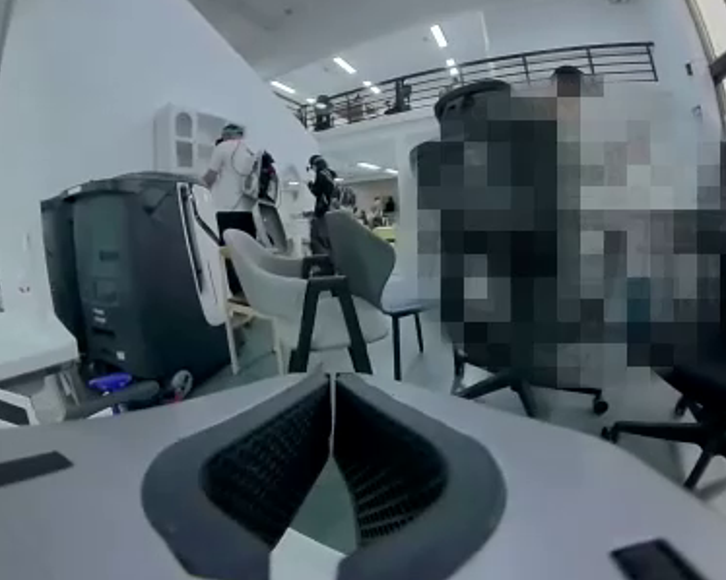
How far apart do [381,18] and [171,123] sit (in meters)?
4.976

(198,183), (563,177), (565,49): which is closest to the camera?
(563,177)

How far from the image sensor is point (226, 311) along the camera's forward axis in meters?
1.381

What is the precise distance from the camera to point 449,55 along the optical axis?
4.858 m

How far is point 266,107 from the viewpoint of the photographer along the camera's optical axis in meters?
3.348

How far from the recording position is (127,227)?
3.167 feet

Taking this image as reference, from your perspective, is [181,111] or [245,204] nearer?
[245,204]

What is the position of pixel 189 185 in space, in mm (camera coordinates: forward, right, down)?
(1229, -852, -494)

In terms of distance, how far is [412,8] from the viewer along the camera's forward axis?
4020 millimetres

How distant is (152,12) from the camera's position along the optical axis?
5.366 ft

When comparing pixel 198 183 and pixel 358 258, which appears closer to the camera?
pixel 358 258

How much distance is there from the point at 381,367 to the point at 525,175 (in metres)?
1.155

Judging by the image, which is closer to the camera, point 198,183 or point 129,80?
point 198,183

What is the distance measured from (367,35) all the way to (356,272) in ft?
19.782

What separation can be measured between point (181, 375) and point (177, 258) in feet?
1.766

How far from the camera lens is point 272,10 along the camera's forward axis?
4.248 m

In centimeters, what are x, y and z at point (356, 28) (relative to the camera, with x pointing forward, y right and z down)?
(450.5, -1.6, -522.4)

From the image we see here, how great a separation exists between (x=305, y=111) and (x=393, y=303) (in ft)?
21.580

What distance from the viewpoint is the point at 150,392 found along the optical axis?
0.775 feet

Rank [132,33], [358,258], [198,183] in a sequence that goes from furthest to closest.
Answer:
[132,33]
[198,183]
[358,258]

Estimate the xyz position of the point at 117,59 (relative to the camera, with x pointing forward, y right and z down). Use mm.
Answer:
(1493, -2069, -1877)

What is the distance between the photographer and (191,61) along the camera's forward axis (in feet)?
7.143

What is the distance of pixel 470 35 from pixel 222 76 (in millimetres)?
5025
